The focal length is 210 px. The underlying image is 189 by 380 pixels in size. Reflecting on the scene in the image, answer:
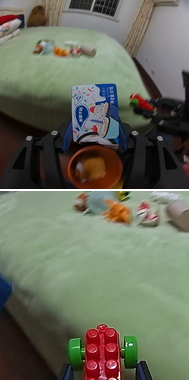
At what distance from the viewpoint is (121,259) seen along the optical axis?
11.70 inches

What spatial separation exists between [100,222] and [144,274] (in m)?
0.214

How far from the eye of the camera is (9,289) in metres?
0.153

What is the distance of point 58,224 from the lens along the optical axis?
47.0 centimetres

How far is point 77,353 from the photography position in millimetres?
120

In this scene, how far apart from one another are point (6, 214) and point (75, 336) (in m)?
0.623

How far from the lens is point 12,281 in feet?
1.189

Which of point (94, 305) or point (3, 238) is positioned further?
point (3, 238)

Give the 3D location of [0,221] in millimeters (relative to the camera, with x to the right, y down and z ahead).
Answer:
(-302, -216, 624)

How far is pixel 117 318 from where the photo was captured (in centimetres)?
21.3

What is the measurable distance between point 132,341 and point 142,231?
0.276 m

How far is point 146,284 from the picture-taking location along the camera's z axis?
24.6 cm

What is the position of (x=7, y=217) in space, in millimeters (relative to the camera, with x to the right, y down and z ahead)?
(-290, -236, 648)

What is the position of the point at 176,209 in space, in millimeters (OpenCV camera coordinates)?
(141, -139, 339)

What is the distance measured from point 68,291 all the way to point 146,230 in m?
0.195

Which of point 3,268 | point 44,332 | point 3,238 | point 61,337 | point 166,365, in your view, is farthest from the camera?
point 3,238

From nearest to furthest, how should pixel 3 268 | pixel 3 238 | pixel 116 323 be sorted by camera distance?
pixel 116 323 → pixel 3 268 → pixel 3 238

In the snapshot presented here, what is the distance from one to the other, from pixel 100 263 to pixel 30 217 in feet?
1.221

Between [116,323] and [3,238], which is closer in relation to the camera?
[116,323]

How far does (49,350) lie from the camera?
325 millimetres

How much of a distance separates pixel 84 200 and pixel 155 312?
38.9cm

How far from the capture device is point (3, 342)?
0.880 m

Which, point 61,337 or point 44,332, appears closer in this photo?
point 61,337
